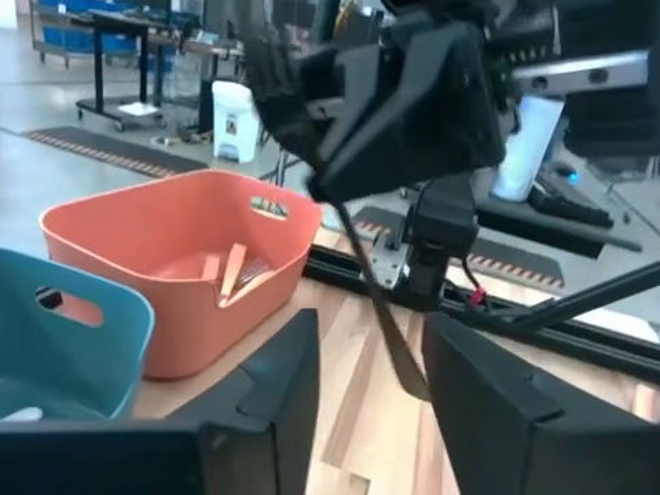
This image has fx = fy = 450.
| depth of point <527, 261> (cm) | 91.6 |
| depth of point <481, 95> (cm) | 17.2 |
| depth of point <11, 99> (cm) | 427.3 |
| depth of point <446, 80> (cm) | 17.3 |
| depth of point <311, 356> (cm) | 8.3 |
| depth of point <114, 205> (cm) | 46.8 |
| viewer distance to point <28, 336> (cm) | 34.9 |
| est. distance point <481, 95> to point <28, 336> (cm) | 36.9 |
